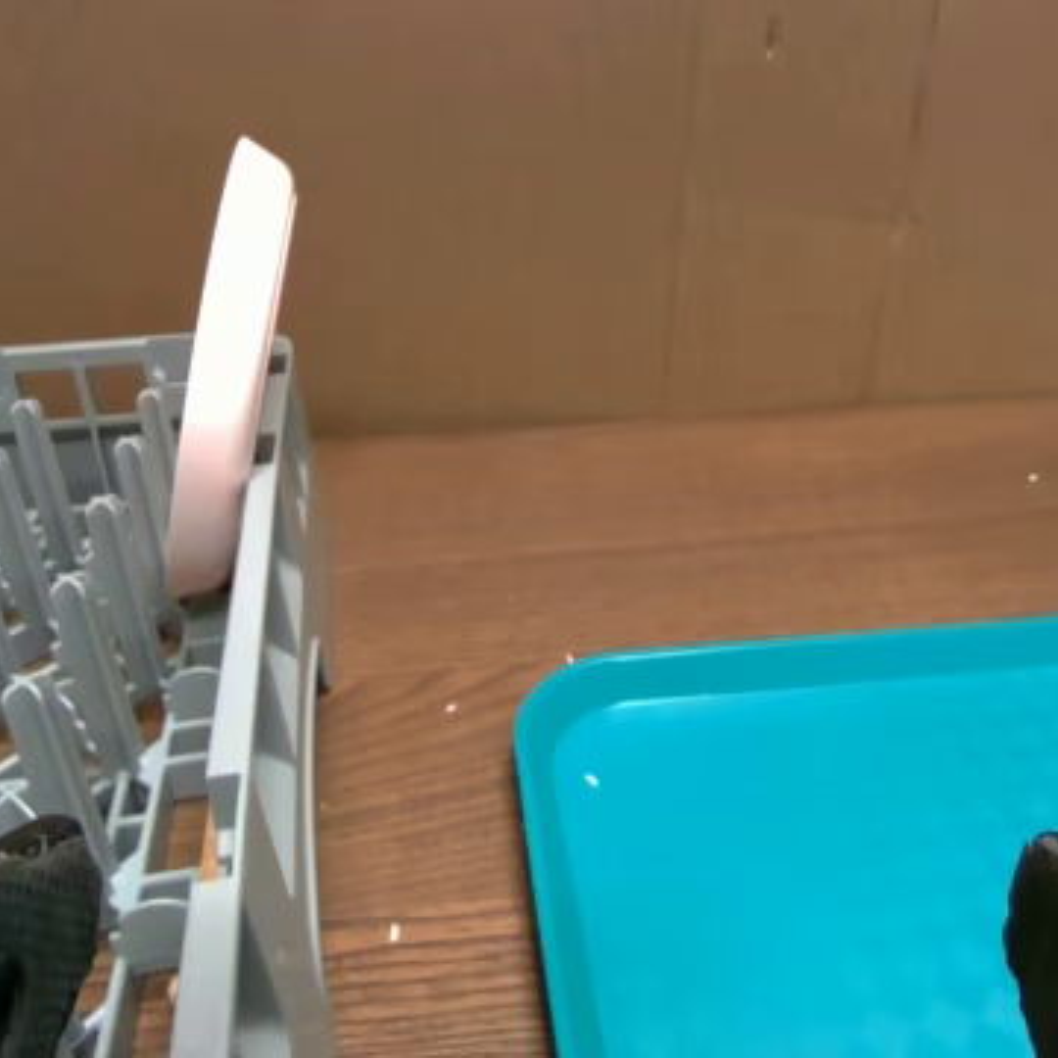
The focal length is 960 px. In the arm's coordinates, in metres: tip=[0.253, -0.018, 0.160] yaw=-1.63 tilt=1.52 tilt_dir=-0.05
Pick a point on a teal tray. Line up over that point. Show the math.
Teal tray: pixel (794, 792)
Spot straight below the gripper: below the picture
Offset right in the picture: about 0.084 m
Offset up in the picture: about 0.184 m
Picture right, in the arm's axes = (cos(yaw), sin(yaw)) = (cos(-1.63), sin(-1.63)) = (-0.059, -0.998)
Picture up, in the arm's axes = (-sin(yaw), cos(yaw)) = (0.998, -0.059)
Move = offset right * picture right + offset up * picture up = 0.084 * (-0.059, -0.998) + 0.184 * (0.998, -0.059) = (0.179, -0.095) m
Goal = tip + move = (0.253, -0.018) + (0.179, -0.095) = (0.432, -0.113) m
Distance to move = sqrt(0.179^2 + (-0.095)^2) = 0.203 m
Lined up before the move (within 0.02 m)? 0.203 >= 0.02, so no
